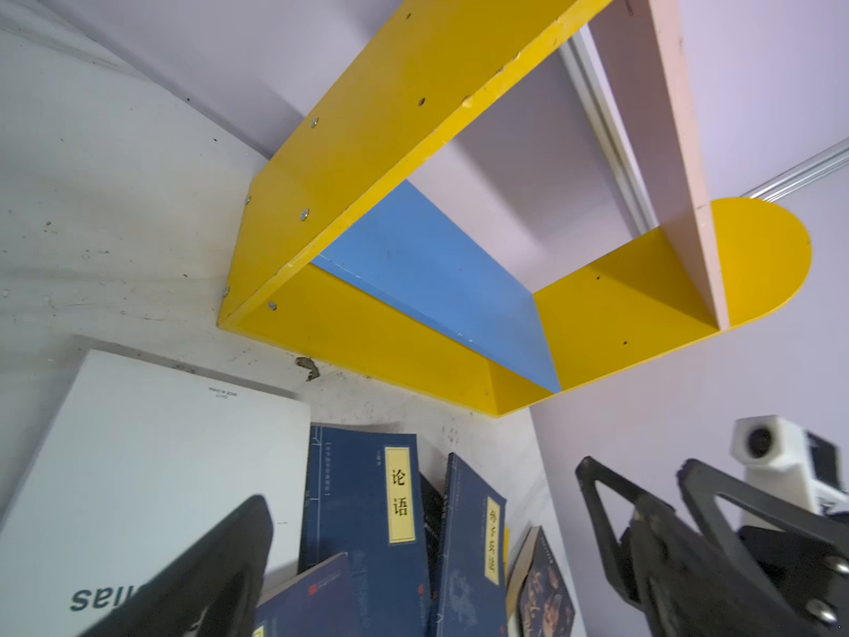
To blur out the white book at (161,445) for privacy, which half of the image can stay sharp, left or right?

Right.

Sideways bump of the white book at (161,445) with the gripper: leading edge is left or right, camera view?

Left.

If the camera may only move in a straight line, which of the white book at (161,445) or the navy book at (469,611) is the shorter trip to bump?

The white book.

